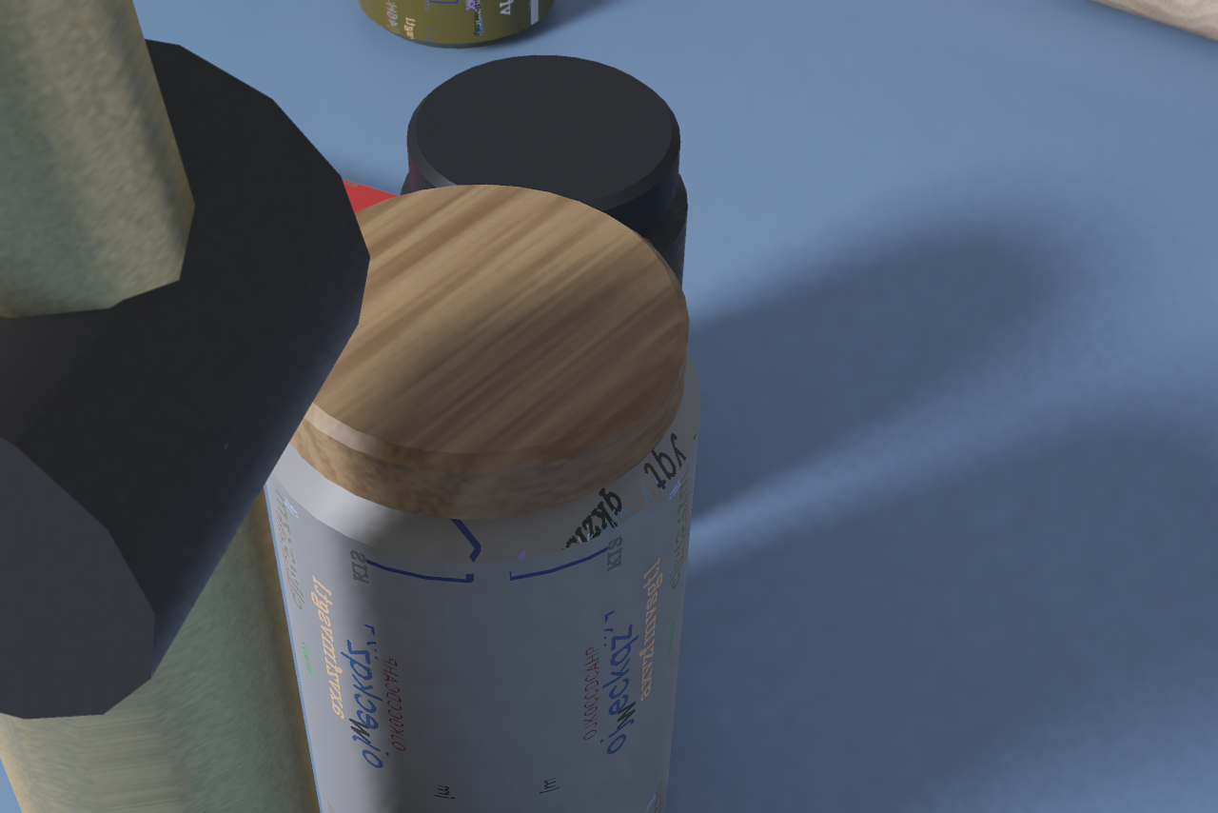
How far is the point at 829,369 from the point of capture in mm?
494

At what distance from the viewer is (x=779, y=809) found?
1.275 feet

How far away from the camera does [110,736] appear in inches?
8.47

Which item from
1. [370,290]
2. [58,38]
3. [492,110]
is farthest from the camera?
[492,110]

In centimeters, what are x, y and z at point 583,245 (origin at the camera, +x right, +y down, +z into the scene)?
(-0.4, -2.8, 29.7)

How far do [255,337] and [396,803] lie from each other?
162 mm

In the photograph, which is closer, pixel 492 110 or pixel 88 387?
pixel 88 387

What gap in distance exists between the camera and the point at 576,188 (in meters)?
0.36

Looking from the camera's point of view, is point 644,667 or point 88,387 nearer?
point 88,387

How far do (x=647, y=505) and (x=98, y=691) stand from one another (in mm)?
114

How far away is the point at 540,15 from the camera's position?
0.61m

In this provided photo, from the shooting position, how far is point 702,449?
0.47 meters

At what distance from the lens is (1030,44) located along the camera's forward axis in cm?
62.0

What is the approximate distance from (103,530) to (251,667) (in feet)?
0.21

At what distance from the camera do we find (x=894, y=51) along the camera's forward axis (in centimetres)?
61.4

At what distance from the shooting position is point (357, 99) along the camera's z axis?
1.917 feet

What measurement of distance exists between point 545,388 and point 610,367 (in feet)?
0.04

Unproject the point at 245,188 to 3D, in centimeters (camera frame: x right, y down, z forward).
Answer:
(-4.1, -2.5, 19.3)

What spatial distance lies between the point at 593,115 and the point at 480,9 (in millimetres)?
227

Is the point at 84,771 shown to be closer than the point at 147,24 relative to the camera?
Yes

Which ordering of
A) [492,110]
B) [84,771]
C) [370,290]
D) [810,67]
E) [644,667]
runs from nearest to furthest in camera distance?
[84,771]
[370,290]
[644,667]
[492,110]
[810,67]

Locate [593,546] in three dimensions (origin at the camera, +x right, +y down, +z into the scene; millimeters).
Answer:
(-3, 23, 277)
